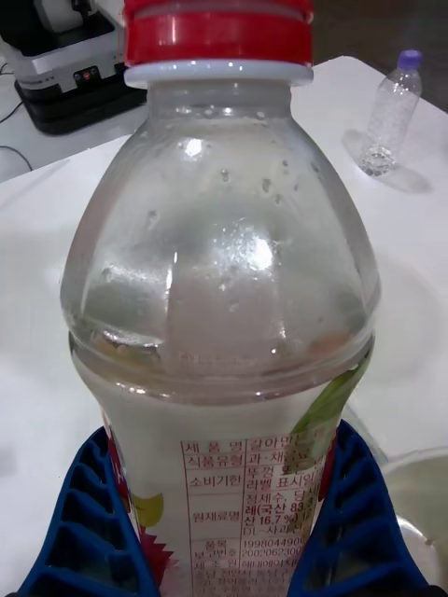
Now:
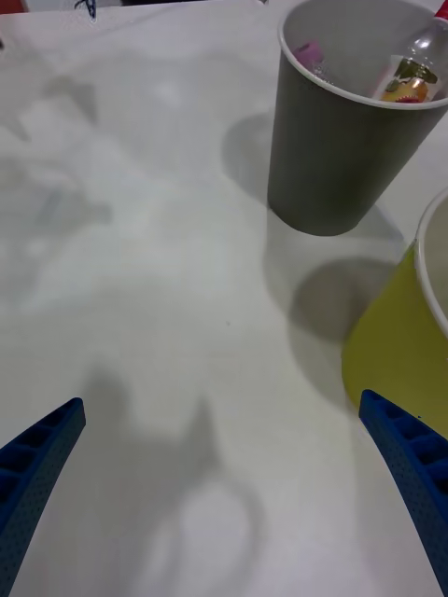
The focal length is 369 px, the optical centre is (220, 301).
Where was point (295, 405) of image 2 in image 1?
out of view
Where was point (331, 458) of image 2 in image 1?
out of view
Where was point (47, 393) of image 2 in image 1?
out of view
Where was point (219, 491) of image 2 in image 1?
out of view
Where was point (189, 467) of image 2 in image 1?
out of view
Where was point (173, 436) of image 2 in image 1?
out of view
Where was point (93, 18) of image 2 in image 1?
out of view
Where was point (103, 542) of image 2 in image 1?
out of view
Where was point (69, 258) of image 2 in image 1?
out of view
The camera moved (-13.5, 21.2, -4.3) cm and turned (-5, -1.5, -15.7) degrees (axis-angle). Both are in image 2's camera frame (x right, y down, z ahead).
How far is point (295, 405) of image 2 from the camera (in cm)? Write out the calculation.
Same point in image 1: out of view, so can't triangulate
Depth ≈ 42.9 cm
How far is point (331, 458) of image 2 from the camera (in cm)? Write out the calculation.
Same point in image 1: out of view, so can't triangulate
Depth ≈ 40.5 cm
